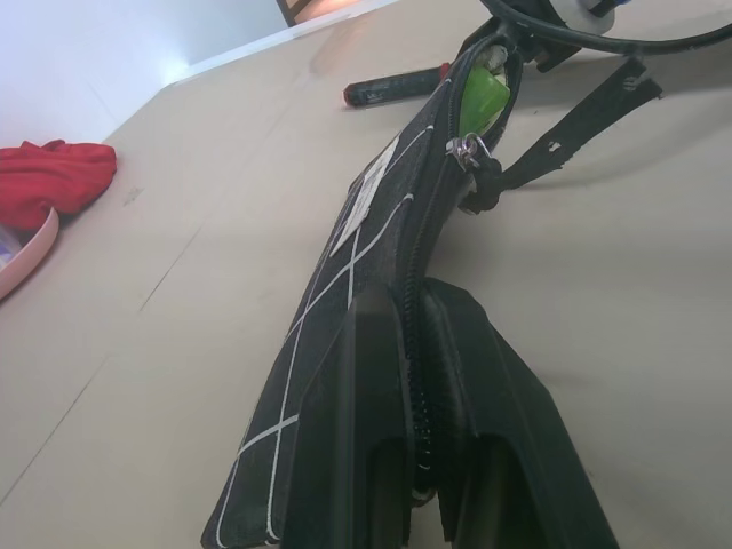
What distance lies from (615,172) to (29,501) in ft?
1.04

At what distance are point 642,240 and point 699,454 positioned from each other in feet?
0.28

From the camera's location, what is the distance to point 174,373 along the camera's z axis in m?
0.24

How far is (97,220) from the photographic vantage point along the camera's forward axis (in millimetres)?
458

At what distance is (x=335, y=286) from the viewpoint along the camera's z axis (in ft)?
0.47

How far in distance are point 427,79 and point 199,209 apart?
0.21 metres

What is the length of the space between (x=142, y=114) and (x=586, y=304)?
75.8 cm

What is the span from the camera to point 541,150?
178 millimetres

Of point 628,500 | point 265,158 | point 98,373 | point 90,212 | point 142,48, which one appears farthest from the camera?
point 142,48

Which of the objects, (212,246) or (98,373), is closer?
(98,373)

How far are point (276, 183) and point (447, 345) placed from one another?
303 mm

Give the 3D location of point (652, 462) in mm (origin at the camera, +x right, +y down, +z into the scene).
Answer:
(80, 55, 126)

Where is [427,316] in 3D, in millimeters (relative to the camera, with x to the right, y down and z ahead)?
(10, 8, 78)

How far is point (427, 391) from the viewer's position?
0.228 feet

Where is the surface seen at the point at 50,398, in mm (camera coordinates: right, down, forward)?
(-187, 78, 266)

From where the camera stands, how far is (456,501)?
0.06 meters

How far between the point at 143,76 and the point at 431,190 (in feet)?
2.69

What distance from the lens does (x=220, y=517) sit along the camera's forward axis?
0.13 m

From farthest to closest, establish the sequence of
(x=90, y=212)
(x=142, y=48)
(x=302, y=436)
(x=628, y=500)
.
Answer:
(x=142, y=48) → (x=90, y=212) → (x=628, y=500) → (x=302, y=436)

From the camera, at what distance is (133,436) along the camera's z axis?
0.22 meters

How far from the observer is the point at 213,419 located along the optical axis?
0.666 ft

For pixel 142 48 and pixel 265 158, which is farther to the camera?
pixel 142 48

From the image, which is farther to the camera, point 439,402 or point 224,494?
point 224,494
